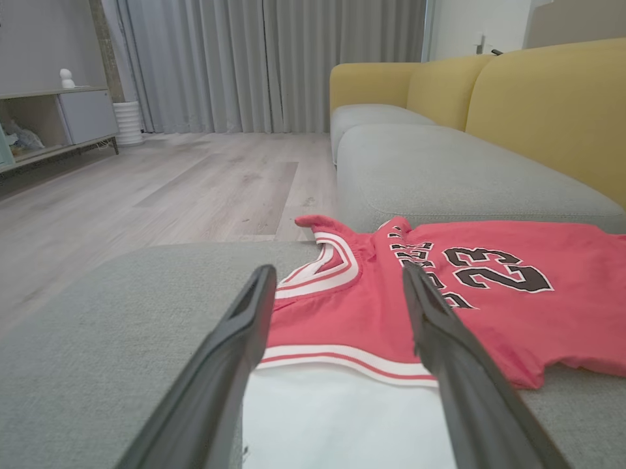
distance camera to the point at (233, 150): 2701 millimeters
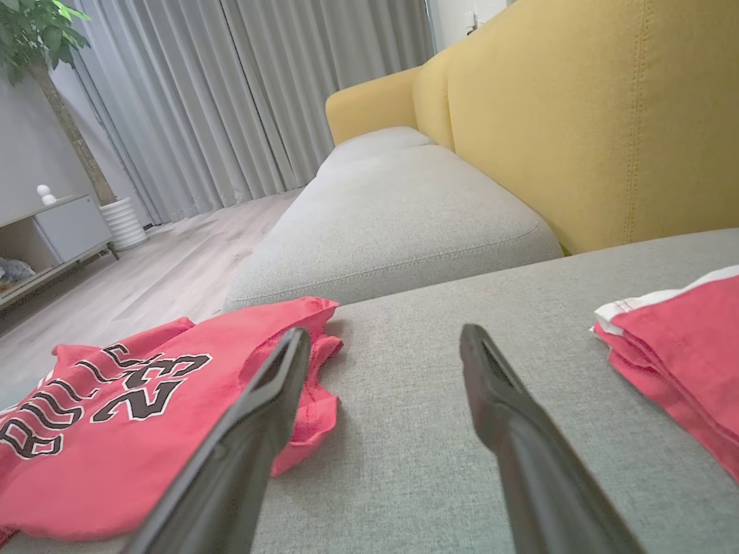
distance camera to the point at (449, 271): 545 millimeters
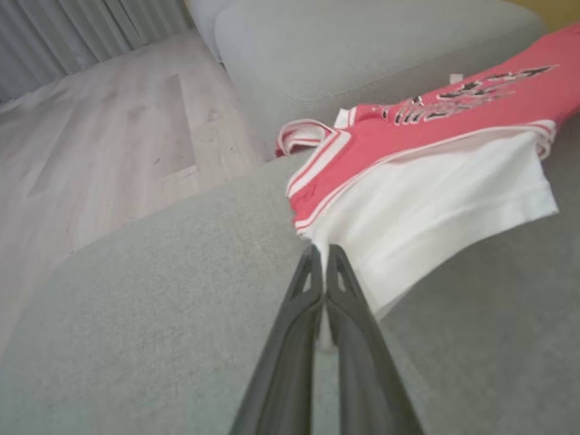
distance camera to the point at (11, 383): 226 millimeters
